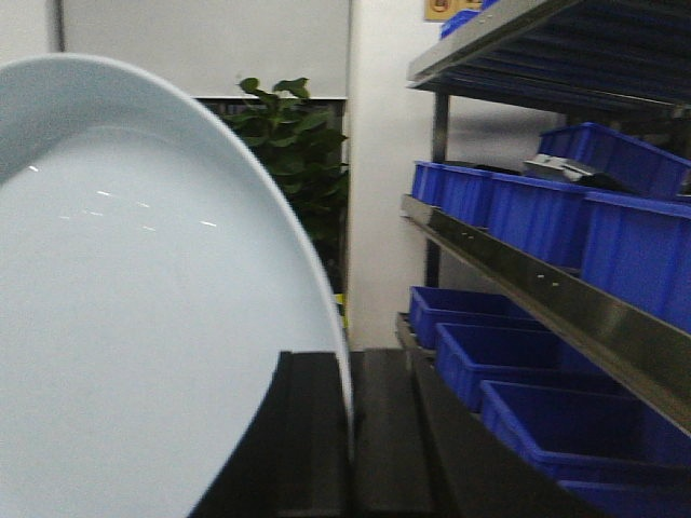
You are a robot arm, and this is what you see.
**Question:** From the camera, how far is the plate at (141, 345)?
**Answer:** The plate at (141, 345) sits about 0.160 metres away.

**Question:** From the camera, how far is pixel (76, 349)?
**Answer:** Pixel (76, 349) sits about 0.165 metres away.

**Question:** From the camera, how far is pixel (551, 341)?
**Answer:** Pixel (551, 341) sits about 1.888 metres away.

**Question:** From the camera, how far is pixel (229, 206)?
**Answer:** Pixel (229, 206) sits about 0.155 metres away.

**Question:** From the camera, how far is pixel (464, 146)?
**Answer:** Pixel (464, 146) sits about 2.229 metres away.

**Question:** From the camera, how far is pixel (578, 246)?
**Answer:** Pixel (578, 246) sits about 1.023 metres away.

